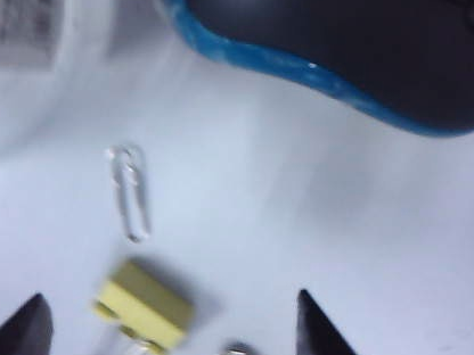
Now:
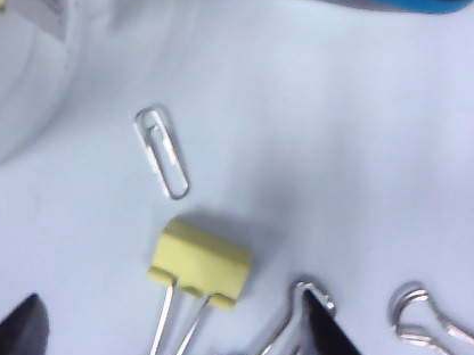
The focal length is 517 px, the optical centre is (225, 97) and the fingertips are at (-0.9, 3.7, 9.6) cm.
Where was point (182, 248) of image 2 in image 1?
[128, 290]
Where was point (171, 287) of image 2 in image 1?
[110, 324]
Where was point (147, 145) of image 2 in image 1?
[116, 182]
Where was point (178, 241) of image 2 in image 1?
[126, 283]
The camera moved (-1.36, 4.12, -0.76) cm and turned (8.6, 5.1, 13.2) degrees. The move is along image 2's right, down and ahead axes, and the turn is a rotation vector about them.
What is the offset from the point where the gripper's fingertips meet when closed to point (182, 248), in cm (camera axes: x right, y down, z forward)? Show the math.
In image 1: (128, 290)
Lens distortion: small
Corrected for the turn = (128, 290) rotated by (-8.6, -5.1, -13.2) degrees = (131, 413)
Shift in y = 413 - 248 = 165 px
Pixels from centre = 413 - 97 = 316 px
Depth = (focal length * move down - pixels from centre * move ahead) / shift = (517 * 4.12 - 316 * (-0.76)) / 165 = (2130.04 - (-240.16)) / 165 = 2370.2 / 165 = 14.4 cm
Right of the camera = (x - centre x) * depth / focal length = (182 - 225) * 14.4 / 517 = -1.2 cm
Down from the camera = (y - centre y) * depth / focal length = (248 - 97) * 14.4 / 517 = 4.2 cm
From the fingertips = (right, down, depth) - fingertips = (-1.2, 4.2, 14.4) - (-0.9, 3.7, 9.6) = (-0.3, 0.5, 4.8) cm
Between the fingers? no
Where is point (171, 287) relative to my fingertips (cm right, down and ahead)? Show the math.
In image 1: (110, 324)
Lens distortion: small
Corrected for the turn = (110, 324) rotated by (-8.6, -5.1, -13.2) degrees = (120, 458)
Shift in y = 458 - 287 = 171 px
Pixels from centre = 458 - 97 = 361 px
Depth = (focal length * move down - pixels from centre * move ahead) / shift = (517 * 4.12 - 361 * (-0.76)) / 171 = (2130.04 - (-274.36)) / 171 = 2404.4 / 171 = 14.1 cm
Right of the camera = (x - centre x) * depth / focal length = (171 - 225) * 14.1 / 517 = -1.5 cm
Down from the camera = (y - centre y) * depth / focal length = (287 - 97) * 14.1 / 517 = 5.2 cm
From the fingertips = (right, down, depth) - fingertips = (-1.5, 5.2, 14.1) - (-0.9, 3.7, 9.6) = (-0.6, 1.5, 4.5) cm
Between the fingers? no
